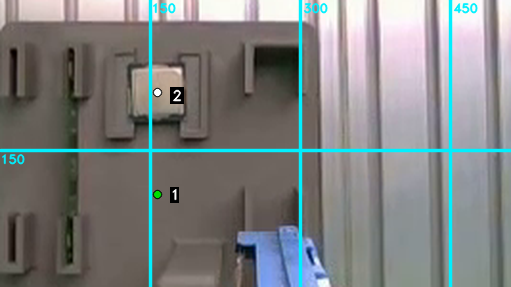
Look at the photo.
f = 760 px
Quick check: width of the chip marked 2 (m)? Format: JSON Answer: {"value_m": 0.035}
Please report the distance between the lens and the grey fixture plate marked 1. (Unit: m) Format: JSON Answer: {"value_m": 0.489}
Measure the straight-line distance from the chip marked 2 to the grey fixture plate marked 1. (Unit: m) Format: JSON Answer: {"value_m": 0.066}
